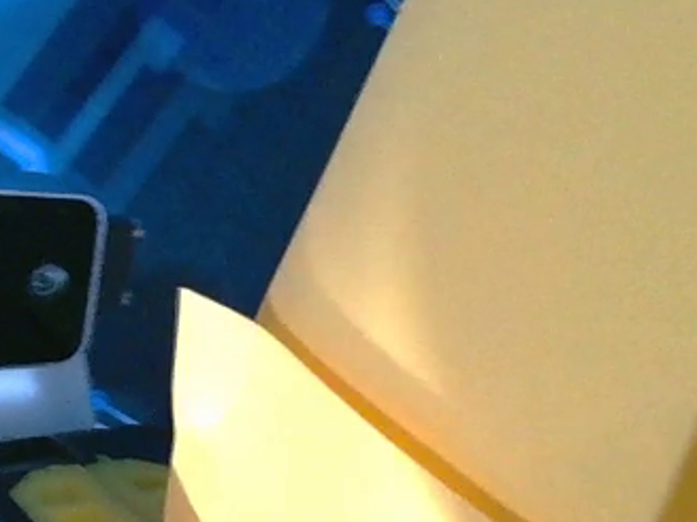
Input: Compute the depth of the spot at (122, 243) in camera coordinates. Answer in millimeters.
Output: 205 mm
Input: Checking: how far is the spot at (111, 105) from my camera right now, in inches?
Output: 27.4 in
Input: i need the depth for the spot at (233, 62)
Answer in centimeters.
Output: 73.6 cm
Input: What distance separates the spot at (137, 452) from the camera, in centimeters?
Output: 19.0 cm
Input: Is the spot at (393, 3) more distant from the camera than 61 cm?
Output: yes
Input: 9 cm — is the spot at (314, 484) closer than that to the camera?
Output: no
